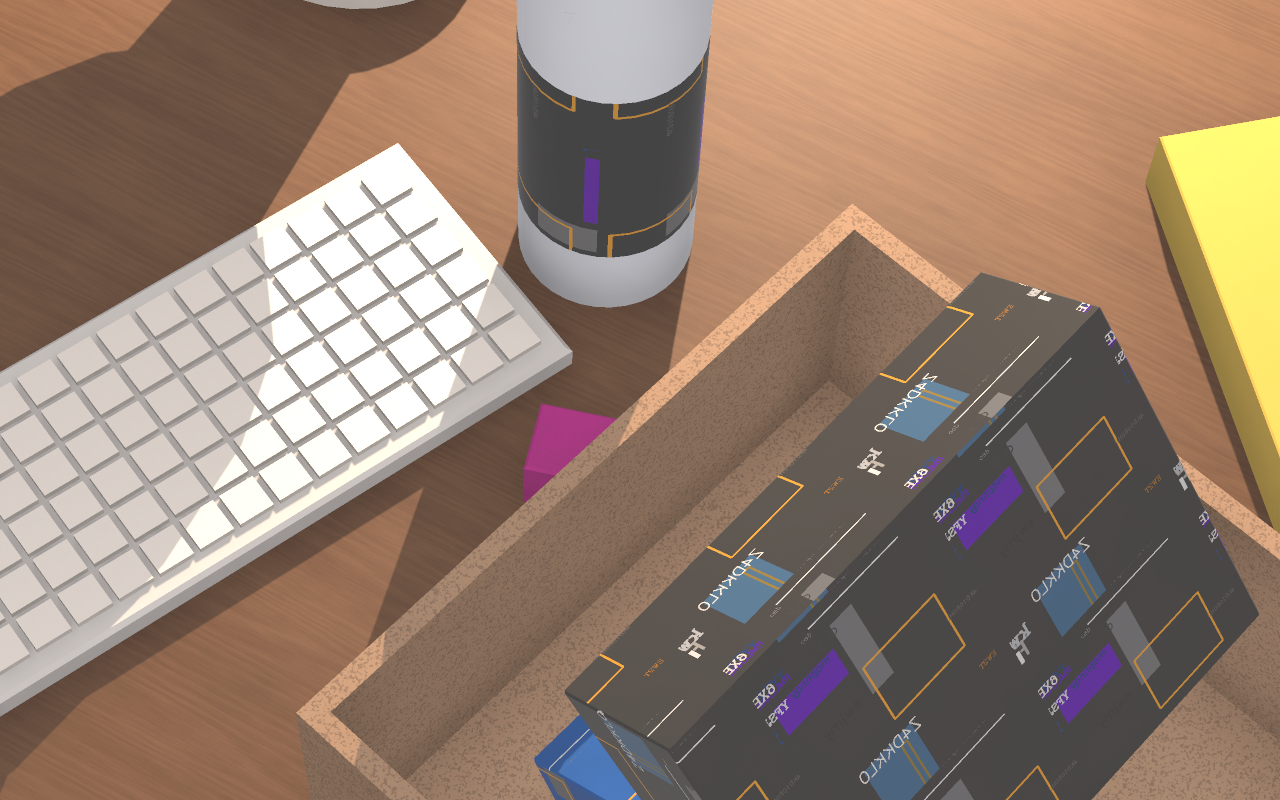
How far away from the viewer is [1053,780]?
3.450 feet

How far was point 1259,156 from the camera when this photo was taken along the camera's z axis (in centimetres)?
129.8

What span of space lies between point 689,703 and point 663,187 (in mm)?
321

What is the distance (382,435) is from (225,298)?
96mm

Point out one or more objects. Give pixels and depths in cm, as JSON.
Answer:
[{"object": "box", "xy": [938, 587], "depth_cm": 99.9}]

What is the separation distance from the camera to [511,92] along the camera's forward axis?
53.00 inches

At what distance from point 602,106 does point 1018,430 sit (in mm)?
246

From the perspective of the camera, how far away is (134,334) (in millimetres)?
1258

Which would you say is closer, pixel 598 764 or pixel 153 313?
pixel 598 764

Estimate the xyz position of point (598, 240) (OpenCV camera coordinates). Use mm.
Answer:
(-17, -66, 1246)

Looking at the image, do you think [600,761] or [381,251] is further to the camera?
[381,251]

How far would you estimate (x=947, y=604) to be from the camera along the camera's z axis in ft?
3.29

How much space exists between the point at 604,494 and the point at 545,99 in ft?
0.52

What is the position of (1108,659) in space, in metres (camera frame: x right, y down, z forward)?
(0.164, 0.091, 1.053)

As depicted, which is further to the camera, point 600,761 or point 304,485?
point 304,485

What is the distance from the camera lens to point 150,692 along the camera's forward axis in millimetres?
1196

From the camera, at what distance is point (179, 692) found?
47.11 inches

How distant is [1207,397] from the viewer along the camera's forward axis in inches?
50.35
